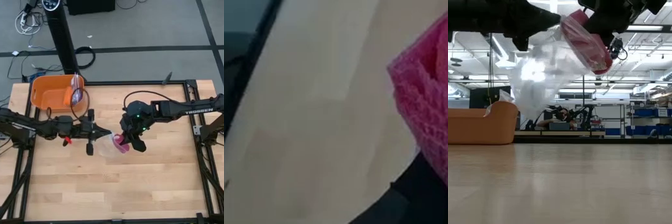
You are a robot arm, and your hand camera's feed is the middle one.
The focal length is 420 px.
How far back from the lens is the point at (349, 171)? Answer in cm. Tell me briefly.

Looks like 34.0 cm.

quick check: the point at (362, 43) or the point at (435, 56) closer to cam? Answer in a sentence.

The point at (435, 56) is nearer the lens.

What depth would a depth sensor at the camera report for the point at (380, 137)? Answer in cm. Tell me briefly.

Approximately 33.5 cm.

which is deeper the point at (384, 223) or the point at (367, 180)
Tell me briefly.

Probably the point at (367, 180).

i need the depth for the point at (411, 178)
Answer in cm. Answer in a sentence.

I'd estimate 7.9 cm.

